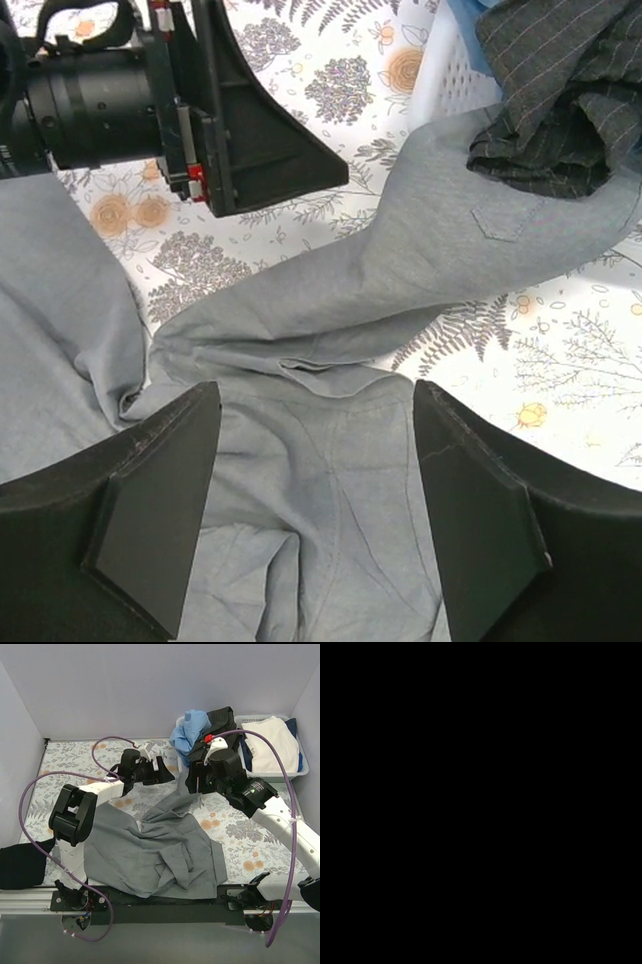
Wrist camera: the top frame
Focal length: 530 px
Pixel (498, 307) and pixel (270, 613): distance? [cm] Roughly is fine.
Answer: 27
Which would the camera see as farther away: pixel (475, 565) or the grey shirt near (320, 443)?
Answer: grey shirt near (320, 443)
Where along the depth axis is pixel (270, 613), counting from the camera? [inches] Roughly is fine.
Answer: 14
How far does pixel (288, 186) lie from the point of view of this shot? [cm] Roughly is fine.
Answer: 29
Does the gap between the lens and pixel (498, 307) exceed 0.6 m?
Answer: nope
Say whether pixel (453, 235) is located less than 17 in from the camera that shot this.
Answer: yep
